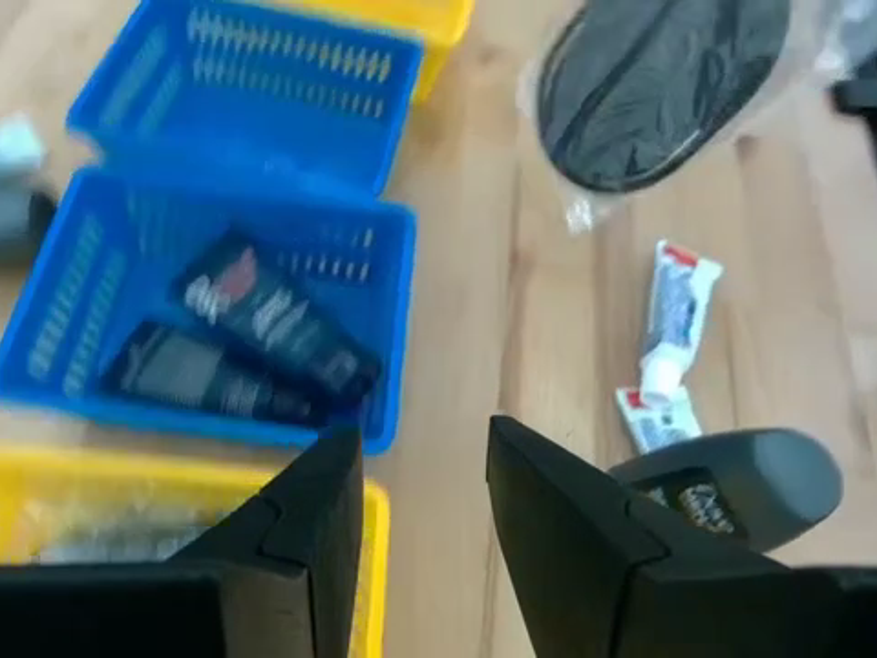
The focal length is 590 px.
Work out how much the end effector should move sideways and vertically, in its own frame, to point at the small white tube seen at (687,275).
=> 16.2 cm right, then 2.3 cm down.
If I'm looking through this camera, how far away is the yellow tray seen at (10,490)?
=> About 21.7 cm.
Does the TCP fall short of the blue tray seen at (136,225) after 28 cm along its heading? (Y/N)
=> N.
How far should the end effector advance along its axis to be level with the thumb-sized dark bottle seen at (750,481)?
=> About 5.1 cm.
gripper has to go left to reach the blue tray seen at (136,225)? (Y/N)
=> Y.
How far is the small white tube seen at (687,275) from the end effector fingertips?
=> About 26.9 cm.
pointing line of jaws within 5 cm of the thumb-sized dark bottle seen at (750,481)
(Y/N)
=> N.
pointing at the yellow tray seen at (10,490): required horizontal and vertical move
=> 14.2 cm left, then 7.3 cm down.
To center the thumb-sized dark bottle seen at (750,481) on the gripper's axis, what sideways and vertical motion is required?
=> 10.2 cm right, then 4.4 cm down.
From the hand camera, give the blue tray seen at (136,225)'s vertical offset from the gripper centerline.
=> 0.8 cm up.
